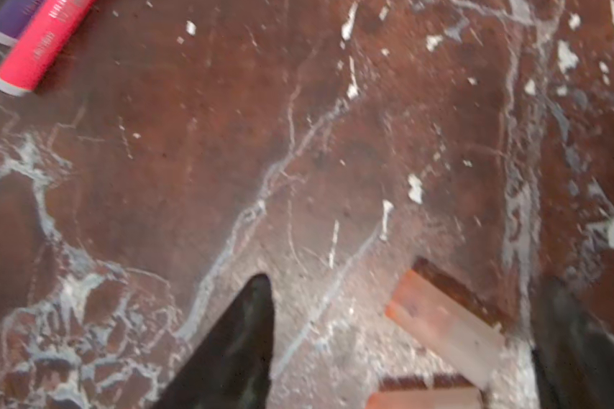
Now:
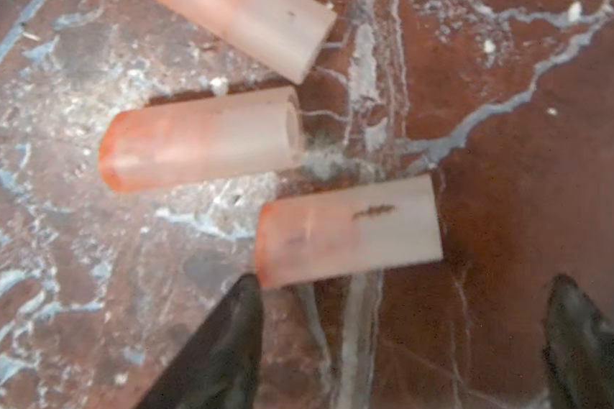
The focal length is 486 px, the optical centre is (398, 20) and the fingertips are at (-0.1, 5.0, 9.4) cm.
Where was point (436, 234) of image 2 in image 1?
out of view
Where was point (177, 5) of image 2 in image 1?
[406, 327]
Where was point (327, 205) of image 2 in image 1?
out of view
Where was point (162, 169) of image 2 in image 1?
out of view
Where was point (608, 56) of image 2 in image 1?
out of view
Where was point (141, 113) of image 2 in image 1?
[381, 399]
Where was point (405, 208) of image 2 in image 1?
out of view
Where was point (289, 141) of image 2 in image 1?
out of view
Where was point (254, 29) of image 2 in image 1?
[453, 350]
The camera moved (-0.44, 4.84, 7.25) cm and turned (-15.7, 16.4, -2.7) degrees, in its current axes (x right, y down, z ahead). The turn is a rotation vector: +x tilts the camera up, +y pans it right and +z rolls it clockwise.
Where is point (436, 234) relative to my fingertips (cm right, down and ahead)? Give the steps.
In image 1: out of view, so can't triangulate
Depth ~ 9.5 cm
Right of the camera ~ 0.7 cm
Down from the camera ~ 3.9 cm
Offset = (right, down, depth) - fingertips = (0.7, 3.9, 9.5) - (-0.1, 5.0, 9.4) = (0.8, -1.1, 0.1) cm
Between the fingers? maybe
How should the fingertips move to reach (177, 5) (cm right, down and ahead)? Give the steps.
In image 1: (406, 327)
Lens distortion: small, but non-square pixels can throw off triangulation
Depth ~ 9.2 cm
Right of the camera = (x - centre x) * depth / focal length = (177 - 398) * 9.2 / 486 = -4.2 cm
Down from the camera = (y - centre y) * depth / focal length = (5 - 20) * 9.2 / 486 = -0.3 cm
Offset = (right, down, depth) - fingertips = (-4.2, -0.3, 9.2) - (-0.1, 5.0, 9.4) = (-4.1, -5.3, -0.2) cm
Between the fingers? no
